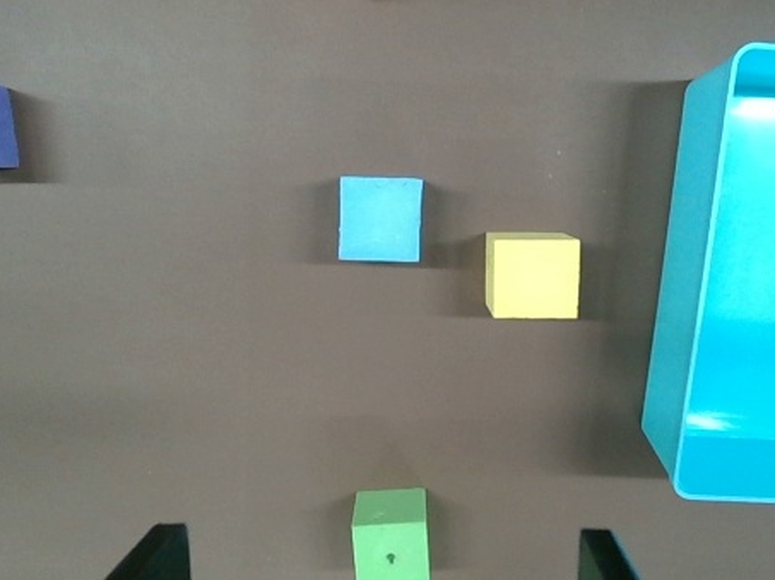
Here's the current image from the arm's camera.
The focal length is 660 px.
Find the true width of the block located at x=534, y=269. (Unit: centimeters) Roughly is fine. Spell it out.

Seven centimetres.

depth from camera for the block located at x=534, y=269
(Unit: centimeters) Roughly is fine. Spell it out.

Forty-nine centimetres.

